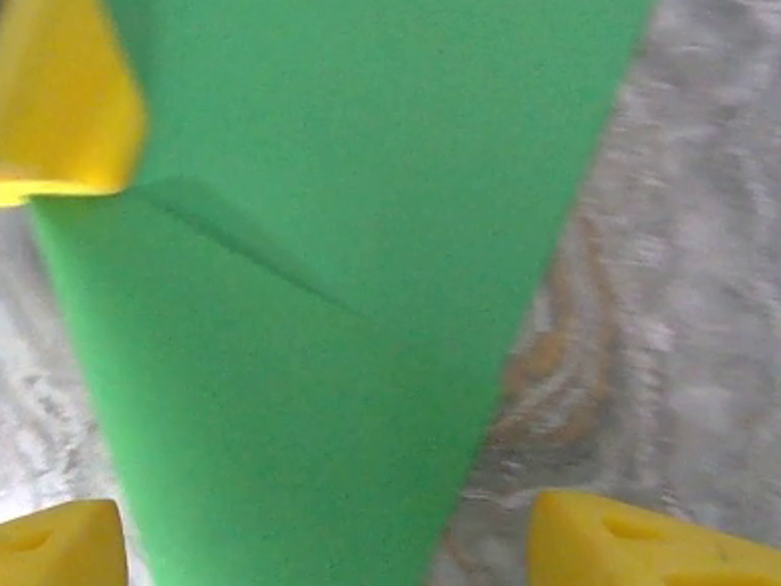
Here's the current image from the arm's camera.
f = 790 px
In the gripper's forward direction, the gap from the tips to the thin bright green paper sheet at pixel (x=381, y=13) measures 3.8 in.
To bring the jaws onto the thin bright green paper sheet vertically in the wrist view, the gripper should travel 1.8 in up.
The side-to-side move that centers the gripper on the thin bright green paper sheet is 0.5 in to the right.
